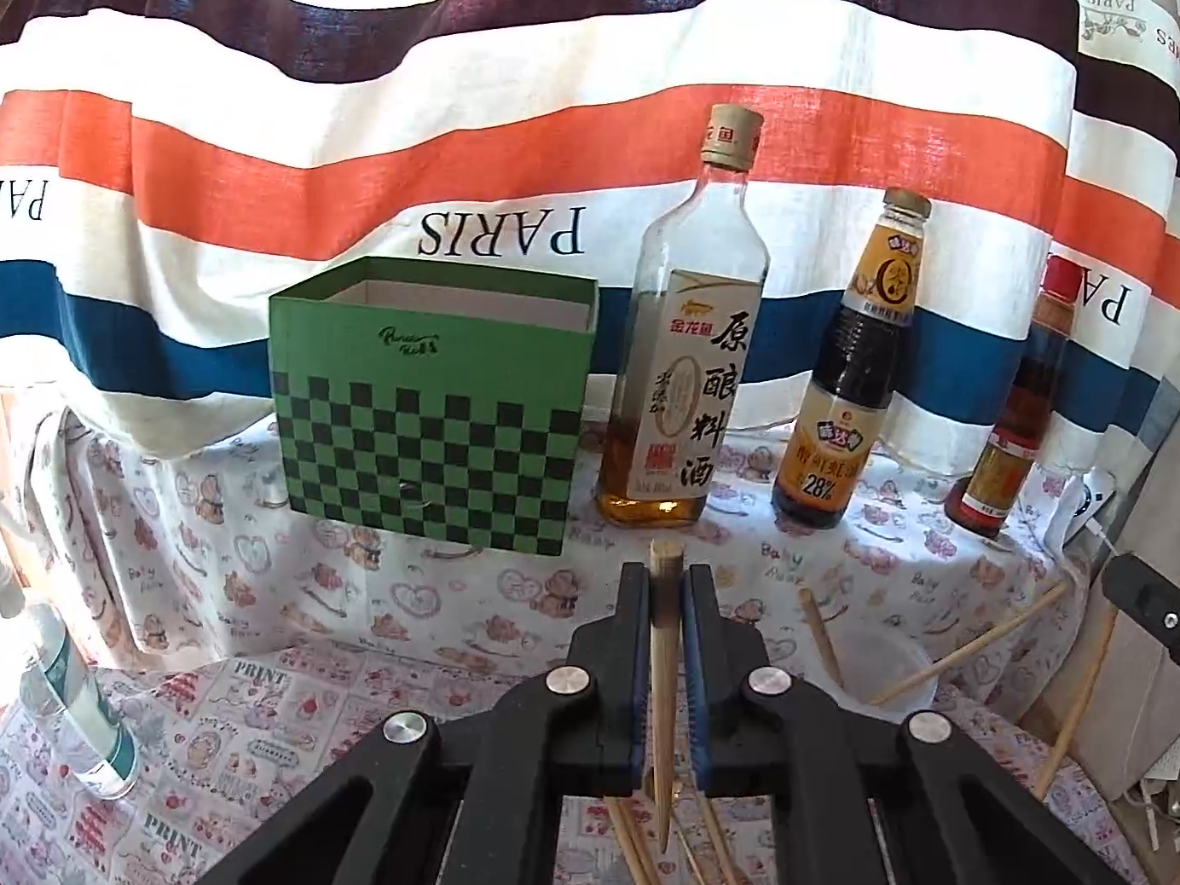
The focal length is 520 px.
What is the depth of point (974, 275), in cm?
27.8
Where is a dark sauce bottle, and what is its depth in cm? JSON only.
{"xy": [847, 384], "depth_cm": 32.9}
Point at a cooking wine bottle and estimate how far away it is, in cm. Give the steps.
Position in the image: (685, 378)
Edge pixels: (632, 303), (754, 329)
Size in the image = √((754 − 632)² + (329 − 303)²) = 125 px
Physical size ≈ 7.1 cm
Distance = focal length × physical size / size in the image = 520 × 7.1 / 125 = 29.5 cm
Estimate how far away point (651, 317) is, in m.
0.27
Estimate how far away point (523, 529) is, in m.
0.28
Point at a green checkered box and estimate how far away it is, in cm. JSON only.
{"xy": [430, 403], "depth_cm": 23.9}
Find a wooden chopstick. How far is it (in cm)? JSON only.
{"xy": [662, 692], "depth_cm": 12.4}
